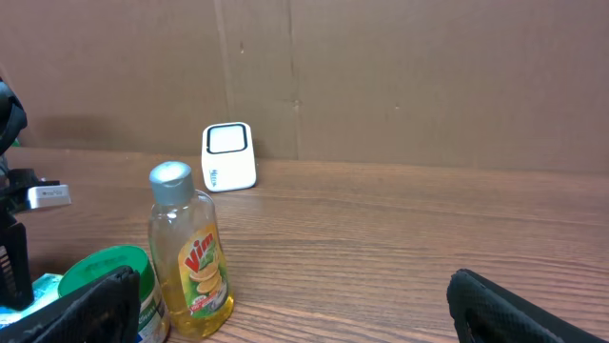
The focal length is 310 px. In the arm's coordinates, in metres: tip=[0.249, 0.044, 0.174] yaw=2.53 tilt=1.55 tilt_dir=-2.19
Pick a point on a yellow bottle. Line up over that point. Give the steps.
Yellow bottle: pixel (188, 260)
Spot straight below the gripper: below the image
Error right in the image ≈ -0.097 m
Error up in the image ≈ 0.124 m
Image right, in the arm's axes = (cos(yaw), sin(yaw)) = (cos(2.53), sin(2.53)) = (-0.819, 0.574)
Image up, in the arm's axes = (-sin(yaw), cos(yaw)) = (-0.574, -0.819)
Move = error right × image right + error up × image up = -0.097 × (-0.819, 0.574) + 0.124 × (-0.574, -0.819) = (0.008, -0.157) m
New position = tip + move = (0.249, 0.044) + (0.008, -0.157) = (0.257, -0.113) m
Distance to move = √(0.008² + (-0.157)²) = 0.157 m
Lined up before moving (within 0.02 m)? 0.157 ≥ 0.02, so no
